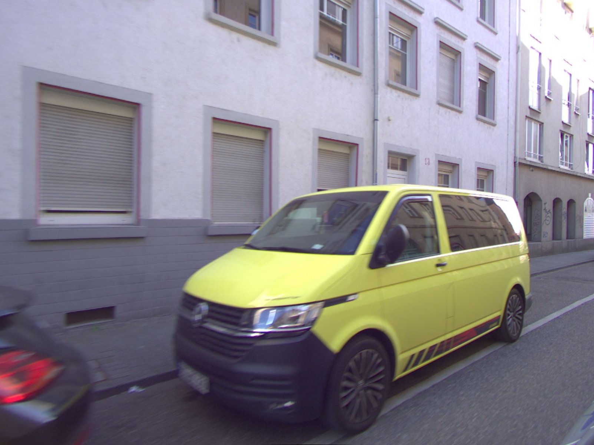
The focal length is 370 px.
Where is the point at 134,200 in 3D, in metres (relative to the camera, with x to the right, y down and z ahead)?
(-2.24, -0.29, 5.19)

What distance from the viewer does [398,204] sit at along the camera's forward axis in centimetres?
322

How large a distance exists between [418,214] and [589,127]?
754 inches

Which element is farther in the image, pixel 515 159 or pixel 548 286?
pixel 515 159

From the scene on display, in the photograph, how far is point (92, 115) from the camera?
490 cm

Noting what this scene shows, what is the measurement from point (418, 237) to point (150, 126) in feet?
12.5

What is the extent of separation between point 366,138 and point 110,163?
5050mm

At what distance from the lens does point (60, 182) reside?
4.70 m

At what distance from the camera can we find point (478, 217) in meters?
4.23

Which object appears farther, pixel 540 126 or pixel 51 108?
pixel 540 126

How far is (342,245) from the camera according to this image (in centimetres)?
285

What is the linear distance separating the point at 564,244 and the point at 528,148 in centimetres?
525

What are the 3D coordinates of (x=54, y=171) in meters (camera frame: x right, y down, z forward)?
(-2.99, -0.61, 4.65)

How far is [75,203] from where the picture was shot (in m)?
4.83

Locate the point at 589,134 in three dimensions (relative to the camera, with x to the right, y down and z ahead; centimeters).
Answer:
(1415, -408, 1729)

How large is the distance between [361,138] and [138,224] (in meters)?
4.77

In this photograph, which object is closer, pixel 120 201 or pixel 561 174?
pixel 120 201

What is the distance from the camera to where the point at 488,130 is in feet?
37.4

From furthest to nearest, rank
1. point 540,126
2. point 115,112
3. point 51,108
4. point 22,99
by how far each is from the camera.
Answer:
1. point 540,126
2. point 115,112
3. point 51,108
4. point 22,99

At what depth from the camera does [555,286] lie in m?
8.21

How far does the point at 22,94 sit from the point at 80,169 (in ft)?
3.20

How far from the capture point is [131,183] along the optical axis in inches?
205

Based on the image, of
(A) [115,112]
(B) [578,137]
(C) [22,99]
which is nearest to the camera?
(C) [22,99]
